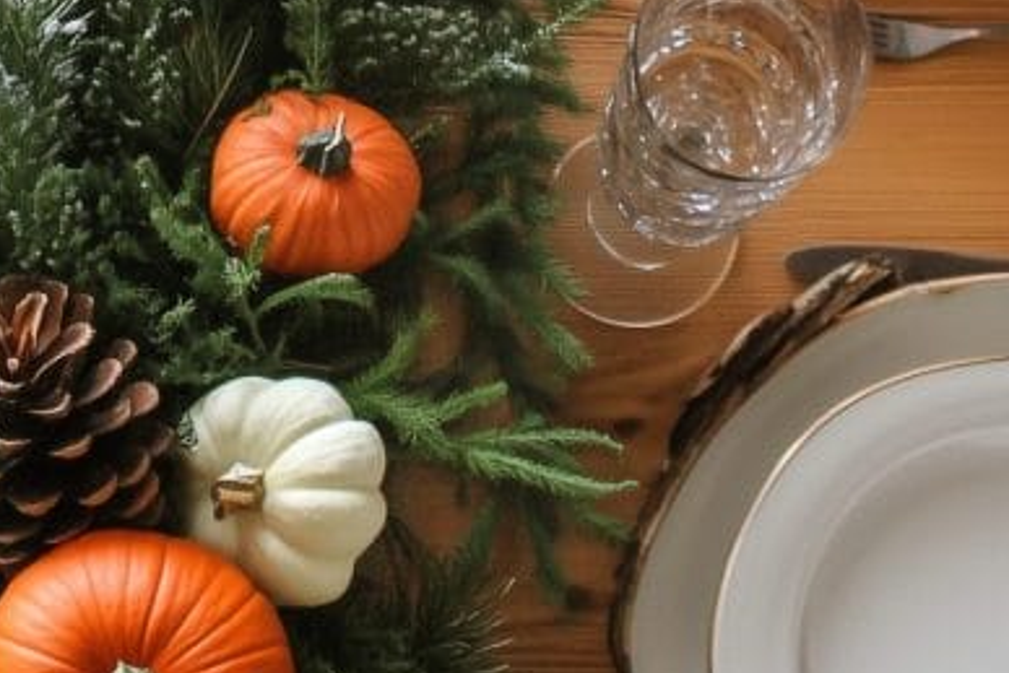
Query: Tell me how long the glass base at (630, 271) is, end to end. (in millimeters)
Result: approx. 73 millimeters
Query: Teleop here, how wide is the white pumpkin at (284, 484) so I can set the jaws (millimeters)?
Result: approx. 83 millimeters
Query: Find the depth of the pine cone at (32, 424). (in millimeters)
Result: approx. 1070 millimeters
